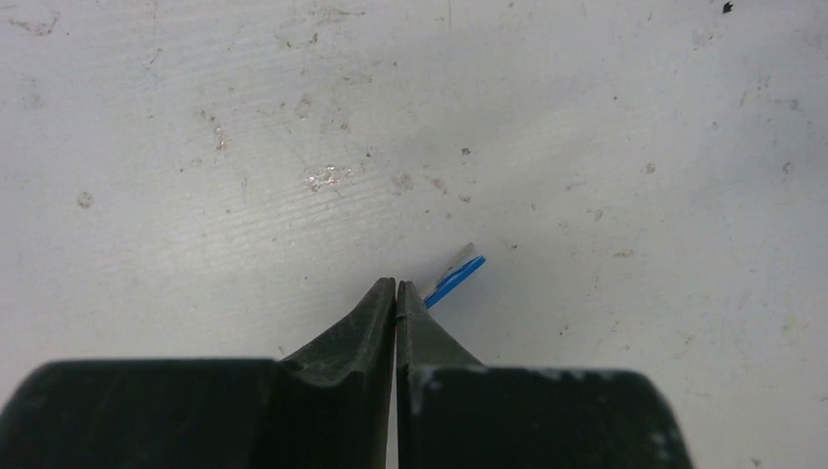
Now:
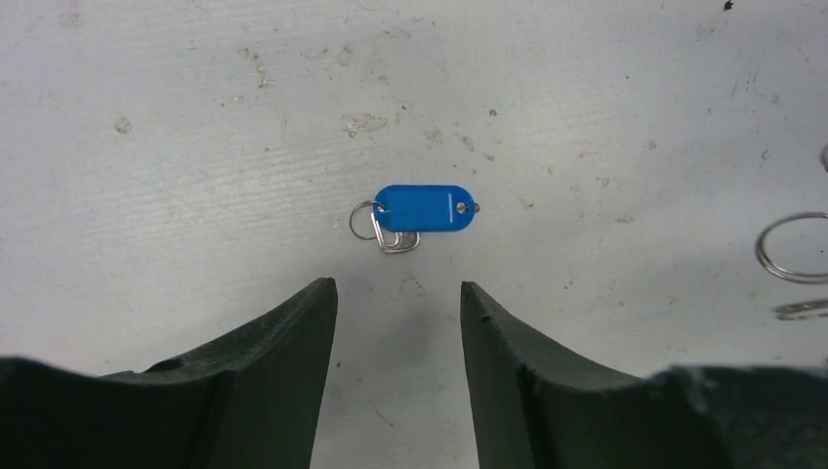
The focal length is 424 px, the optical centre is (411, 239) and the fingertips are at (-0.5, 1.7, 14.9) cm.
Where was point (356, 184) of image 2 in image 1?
[322, 240]
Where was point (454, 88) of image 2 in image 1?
[421, 129]
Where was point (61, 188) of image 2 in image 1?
[27, 266]
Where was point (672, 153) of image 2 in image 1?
[674, 176]
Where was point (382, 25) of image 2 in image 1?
[340, 72]
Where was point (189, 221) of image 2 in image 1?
[154, 290]
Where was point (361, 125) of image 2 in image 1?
[324, 178]
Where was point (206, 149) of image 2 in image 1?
[167, 216]
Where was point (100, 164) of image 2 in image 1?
[64, 240]
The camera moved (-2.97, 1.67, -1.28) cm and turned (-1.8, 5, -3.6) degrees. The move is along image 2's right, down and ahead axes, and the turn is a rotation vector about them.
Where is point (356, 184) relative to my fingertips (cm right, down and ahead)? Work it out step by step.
Match in image 1: (322, 240)
Lens distortion: small
With the camera's turn undone = (322, 240) rotated by (1.8, -5, 3.6) degrees = (283, 220)
Parallax in x = 283 - 356 = -73 px
Pixels from centre = 283 - 411 = -128 px
Depth = (focal length * move right - pixels from centre * move ahead) / parallax = (424 * (-2.97) - (-128) * (-1.28)) / (-73) = (-1259.28 - 163.84) / (-73) = -1423.12 / (-73) = 19.5 cm
Right of the camera = (x - centre x) * depth / focal length = (356 - 411) * 19.5 / 424 = -2.5 cm
Down from the camera = (y - centre y) * depth / focal length = (184 - 239) * 19.5 / 424 = -2.5 cm
Offset = (right, down, depth) - fingertips = (-2.5, -2.5, 19.5) - (-0.5, 1.7, 14.9) = (-2.0, -4.2, 4.6) cm
Between the fingers? no
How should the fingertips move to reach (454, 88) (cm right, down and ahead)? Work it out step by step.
Match in image 1: (421, 129)
Lens distortion: small
With the camera's turn undone = (421, 129) rotated by (1.8, -5, 3.6) degrees = (391, 114)
Parallax in x = 391 - 454 = -63 px
Pixels from centre = 391 - 411 = -20 px
Depth = (focal length * move right - pixels from centre * move ahead) / parallax = (424 * (-2.97) - (-20) * (-1.28)) / (-63) = (-1259.28 - 25.6) / (-63) = -1284.88 / (-63) = 20.4 cm
Right of the camera = (x - centre x) * depth / focal length = (454 - 411) * 20.4 / 424 = 2.1 cm
Down from the camera = (y - centre y) * depth / focal length = (88 - 239) * 20.4 / 424 = -7.3 cm
Offset = (right, down, depth) - fingertips = (2.1, -7.3, 20.4) - (-0.5, 1.7, 14.9) = (2.6, -9.0, 5.5) cm
Between the fingers? no
